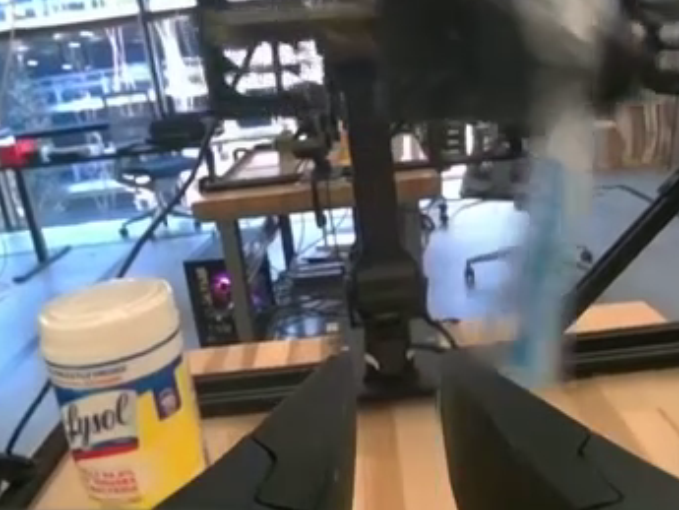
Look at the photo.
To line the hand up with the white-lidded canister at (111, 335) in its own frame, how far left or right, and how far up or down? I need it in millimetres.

Left by 182 millimetres, down by 155 millimetres

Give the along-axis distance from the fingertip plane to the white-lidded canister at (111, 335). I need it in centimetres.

32.1 centimetres

